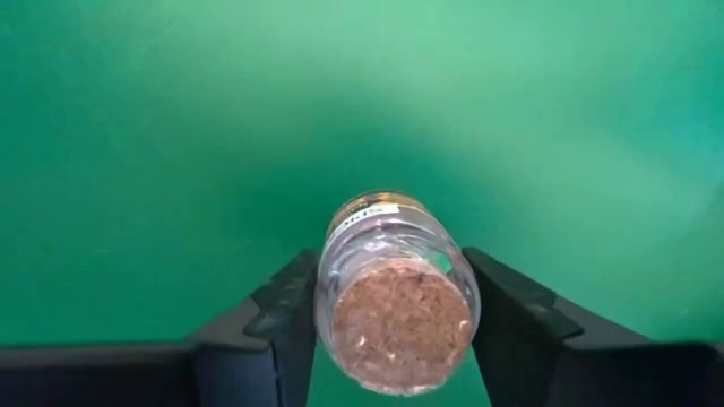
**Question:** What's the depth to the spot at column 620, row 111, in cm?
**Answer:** Around 12.9 cm.

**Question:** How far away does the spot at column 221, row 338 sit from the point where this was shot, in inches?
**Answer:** Maybe 2.4 in.

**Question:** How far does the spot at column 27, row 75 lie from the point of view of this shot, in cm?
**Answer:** 13.2 cm or so.

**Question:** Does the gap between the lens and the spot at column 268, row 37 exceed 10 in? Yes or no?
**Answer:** no

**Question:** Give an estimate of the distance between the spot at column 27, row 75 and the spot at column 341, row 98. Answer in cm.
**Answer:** About 11.4 cm, straight-line.

